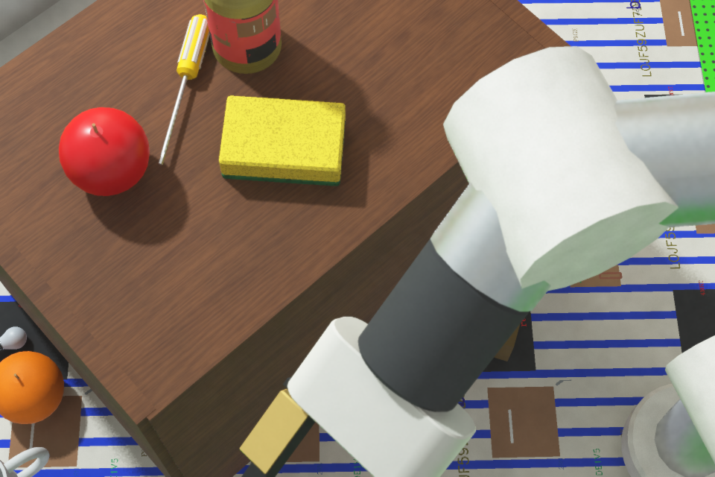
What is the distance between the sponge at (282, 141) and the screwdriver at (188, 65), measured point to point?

Approximately 107 mm

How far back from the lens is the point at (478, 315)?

Approximately 602 mm

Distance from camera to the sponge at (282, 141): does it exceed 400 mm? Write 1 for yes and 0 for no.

1

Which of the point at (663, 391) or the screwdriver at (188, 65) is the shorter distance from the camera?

The screwdriver at (188, 65)

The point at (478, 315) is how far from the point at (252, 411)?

Approximately 415 mm

